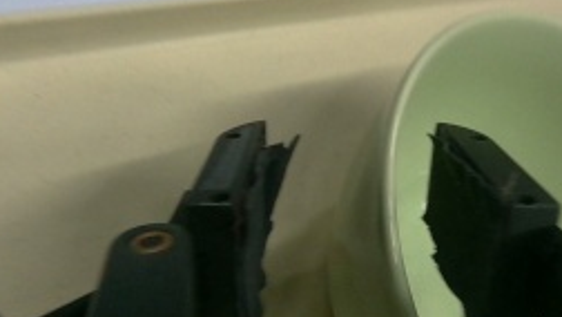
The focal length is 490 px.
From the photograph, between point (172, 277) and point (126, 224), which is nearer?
point (172, 277)

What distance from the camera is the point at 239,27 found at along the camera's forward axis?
6.63 inches

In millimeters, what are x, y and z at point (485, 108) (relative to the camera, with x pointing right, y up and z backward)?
(73, 18, -168)

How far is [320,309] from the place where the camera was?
0.14 meters

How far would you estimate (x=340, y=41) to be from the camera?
0.607 feet

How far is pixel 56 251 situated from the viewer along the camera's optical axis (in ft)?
0.40

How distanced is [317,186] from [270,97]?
0.112ft

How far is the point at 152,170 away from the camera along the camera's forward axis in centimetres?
13.8

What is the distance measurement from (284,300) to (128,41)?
91 mm

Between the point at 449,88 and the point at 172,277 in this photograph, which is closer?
the point at 172,277

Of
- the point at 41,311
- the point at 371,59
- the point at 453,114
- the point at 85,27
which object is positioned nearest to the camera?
the point at 41,311

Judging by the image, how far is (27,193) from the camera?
125mm

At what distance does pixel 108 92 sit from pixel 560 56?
0.14m

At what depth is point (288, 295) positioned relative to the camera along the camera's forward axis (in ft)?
0.45

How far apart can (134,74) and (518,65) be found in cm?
12.5

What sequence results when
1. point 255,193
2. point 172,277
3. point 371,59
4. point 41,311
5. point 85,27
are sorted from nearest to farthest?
point 172,277, point 255,193, point 41,311, point 85,27, point 371,59

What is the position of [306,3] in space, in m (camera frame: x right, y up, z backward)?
(0.010, 0.057, -0.178)

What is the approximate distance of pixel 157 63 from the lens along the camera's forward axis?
153 millimetres

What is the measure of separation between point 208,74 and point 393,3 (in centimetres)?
9.1

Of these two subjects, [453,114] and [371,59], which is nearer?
[453,114]

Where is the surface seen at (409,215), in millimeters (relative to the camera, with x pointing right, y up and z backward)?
(43, -19, -162)

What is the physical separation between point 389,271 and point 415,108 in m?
0.09

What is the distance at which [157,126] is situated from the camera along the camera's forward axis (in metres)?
0.14
